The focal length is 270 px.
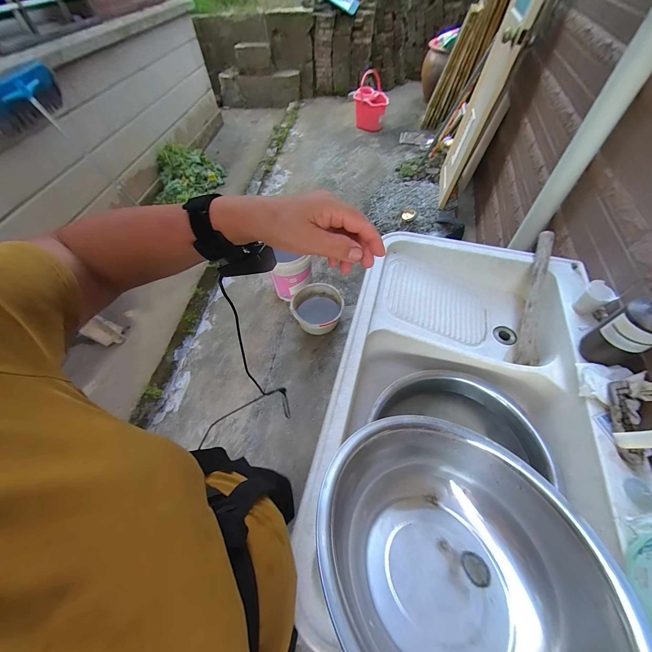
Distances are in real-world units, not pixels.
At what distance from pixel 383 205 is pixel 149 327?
2.089 meters

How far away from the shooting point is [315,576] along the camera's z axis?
0.432m

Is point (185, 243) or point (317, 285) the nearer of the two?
point (185, 243)

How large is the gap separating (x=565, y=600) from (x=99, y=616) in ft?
1.509

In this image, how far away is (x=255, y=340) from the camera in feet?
5.591

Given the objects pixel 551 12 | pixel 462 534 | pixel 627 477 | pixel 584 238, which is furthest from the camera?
pixel 551 12

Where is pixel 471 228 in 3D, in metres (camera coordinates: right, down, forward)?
(1.131, -0.758, 2.142)

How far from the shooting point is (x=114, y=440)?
0.712 ft

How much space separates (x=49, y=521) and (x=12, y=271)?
0.611 ft

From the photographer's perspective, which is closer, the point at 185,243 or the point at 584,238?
the point at 185,243

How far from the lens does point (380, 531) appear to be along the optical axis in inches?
15.90

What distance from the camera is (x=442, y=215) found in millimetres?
2222

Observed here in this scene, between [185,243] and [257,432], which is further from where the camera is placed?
[257,432]

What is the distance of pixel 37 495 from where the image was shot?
15.7cm

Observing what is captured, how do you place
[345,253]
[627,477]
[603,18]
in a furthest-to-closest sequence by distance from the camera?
1. [603,18]
2. [627,477]
3. [345,253]

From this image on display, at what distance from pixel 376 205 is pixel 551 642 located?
8.449ft

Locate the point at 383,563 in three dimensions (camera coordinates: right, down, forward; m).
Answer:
(0.077, 0.322, 0.373)

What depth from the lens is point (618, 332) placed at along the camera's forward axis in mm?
555

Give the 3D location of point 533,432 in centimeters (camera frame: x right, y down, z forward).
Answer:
(49.0, 25.1, 64.8)

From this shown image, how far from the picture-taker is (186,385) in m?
1.561

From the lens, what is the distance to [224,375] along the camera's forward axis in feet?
5.176

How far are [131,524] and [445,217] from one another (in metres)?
2.530

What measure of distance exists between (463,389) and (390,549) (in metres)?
0.440
